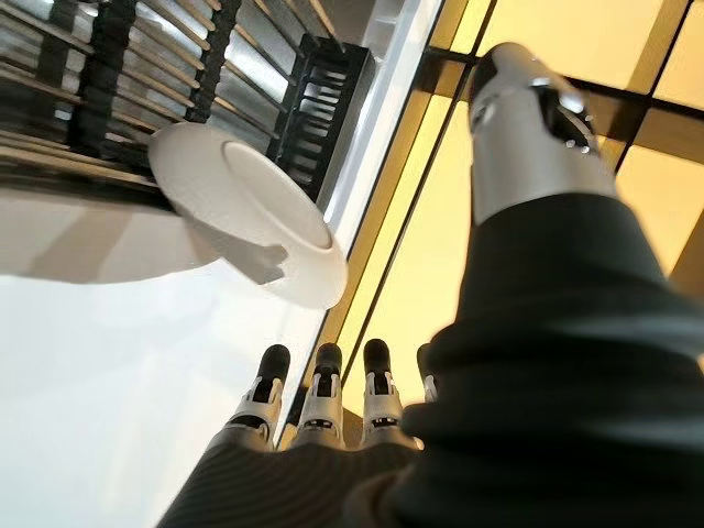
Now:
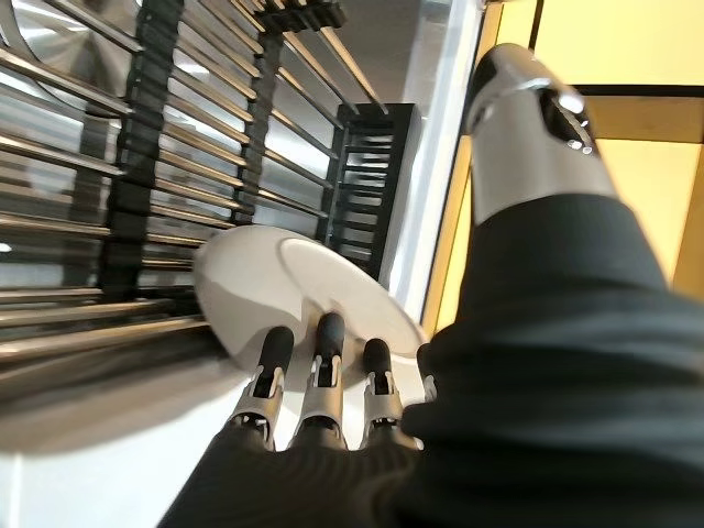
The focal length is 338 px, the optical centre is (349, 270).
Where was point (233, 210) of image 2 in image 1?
[189, 109]
